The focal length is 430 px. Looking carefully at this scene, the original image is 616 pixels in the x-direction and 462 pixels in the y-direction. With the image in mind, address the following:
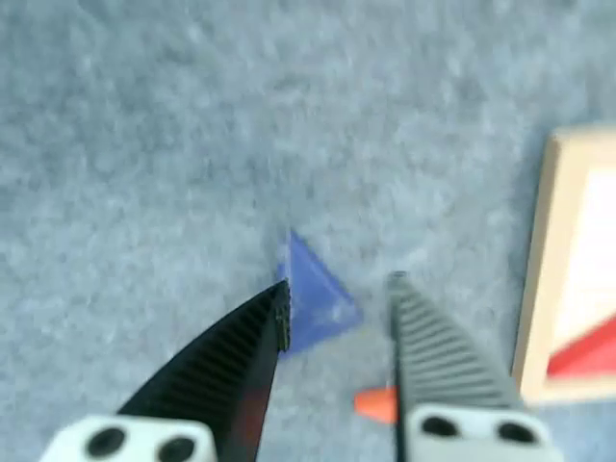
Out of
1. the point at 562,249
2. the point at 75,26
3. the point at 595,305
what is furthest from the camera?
the point at 595,305

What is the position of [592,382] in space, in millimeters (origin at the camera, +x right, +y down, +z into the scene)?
(116, 62, 178)

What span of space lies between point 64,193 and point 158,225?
3.0 cm

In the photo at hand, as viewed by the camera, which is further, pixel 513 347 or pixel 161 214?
pixel 513 347

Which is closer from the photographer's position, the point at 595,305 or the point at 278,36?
the point at 278,36

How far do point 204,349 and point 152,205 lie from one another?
0.061 metres

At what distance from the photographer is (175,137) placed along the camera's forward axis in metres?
0.129

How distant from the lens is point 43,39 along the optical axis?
11.4cm

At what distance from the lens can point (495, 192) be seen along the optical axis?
139 mm

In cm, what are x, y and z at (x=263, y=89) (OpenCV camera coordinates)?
(-1.2, -4.0, 12.2)

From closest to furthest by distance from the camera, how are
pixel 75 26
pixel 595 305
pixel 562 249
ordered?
pixel 75 26 → pixel 562 249 → pixel 595 305

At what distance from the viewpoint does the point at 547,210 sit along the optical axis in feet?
0.440

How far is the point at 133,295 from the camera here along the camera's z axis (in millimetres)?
163

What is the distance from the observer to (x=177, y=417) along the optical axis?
0.264 ft

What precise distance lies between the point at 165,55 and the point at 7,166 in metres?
0.064

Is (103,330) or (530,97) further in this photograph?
(103,330)

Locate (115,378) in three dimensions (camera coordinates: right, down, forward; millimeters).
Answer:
(-83, 64, 189)

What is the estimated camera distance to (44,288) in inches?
6.36

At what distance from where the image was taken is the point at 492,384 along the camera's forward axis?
3.33 inches

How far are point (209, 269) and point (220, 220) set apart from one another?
0.85 inches

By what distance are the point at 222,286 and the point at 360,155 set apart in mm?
70

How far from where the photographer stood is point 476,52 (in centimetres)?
11.6

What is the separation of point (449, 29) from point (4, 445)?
27.2cm
